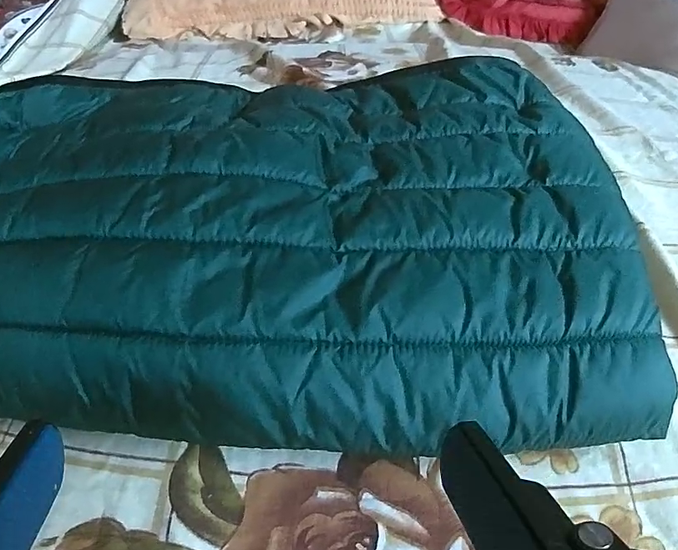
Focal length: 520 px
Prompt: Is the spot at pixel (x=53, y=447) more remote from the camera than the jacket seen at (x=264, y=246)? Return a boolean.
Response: False

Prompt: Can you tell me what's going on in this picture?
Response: A folded, dark green quilted padded item lies on a bed with a floral cover, with cushions behind it and two gripper jaws in the foreground.

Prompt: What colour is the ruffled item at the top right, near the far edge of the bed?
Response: Red

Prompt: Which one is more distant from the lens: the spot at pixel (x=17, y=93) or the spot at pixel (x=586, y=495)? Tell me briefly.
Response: The spot at pixel (x=17, y=93).

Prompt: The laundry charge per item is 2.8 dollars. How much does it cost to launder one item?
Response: It costs 2.8 dollars per item.

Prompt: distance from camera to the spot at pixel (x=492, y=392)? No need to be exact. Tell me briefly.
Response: Maybe 0.19 m.

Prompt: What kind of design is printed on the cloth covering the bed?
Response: It has large brown flowers and thin crossing lines on a cream background.

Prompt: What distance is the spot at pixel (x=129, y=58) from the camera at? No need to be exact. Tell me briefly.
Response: Roughly 0.74 m from the viewpoint.

